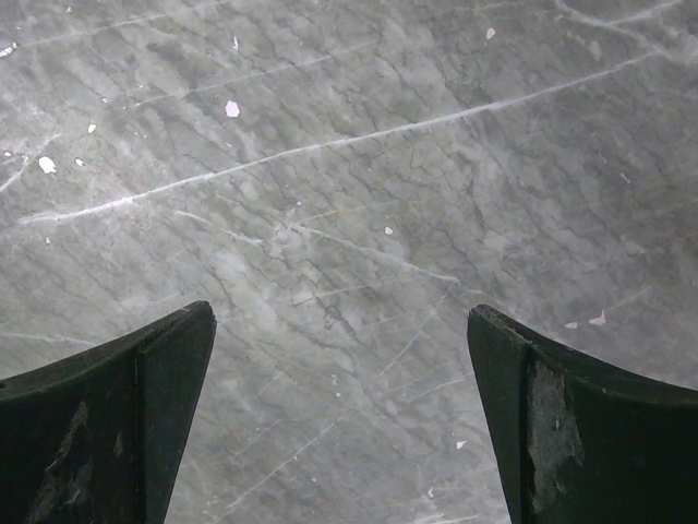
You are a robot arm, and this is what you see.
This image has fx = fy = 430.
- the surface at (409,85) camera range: 21.1 cm
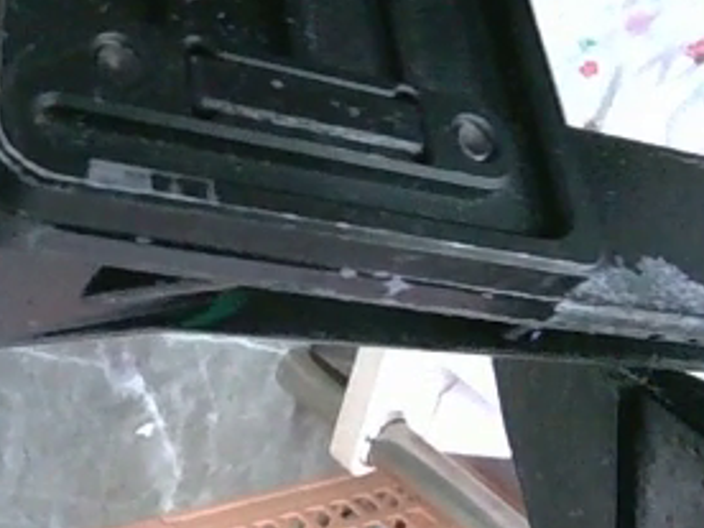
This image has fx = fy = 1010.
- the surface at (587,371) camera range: 12.1 cm
